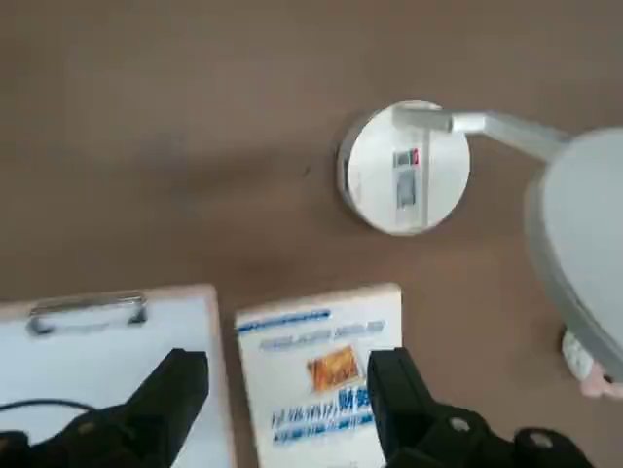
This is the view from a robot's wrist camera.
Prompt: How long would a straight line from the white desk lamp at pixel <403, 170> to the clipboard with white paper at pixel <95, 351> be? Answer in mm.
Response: 331mm

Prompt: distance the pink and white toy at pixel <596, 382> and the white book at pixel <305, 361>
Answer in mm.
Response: 338mm

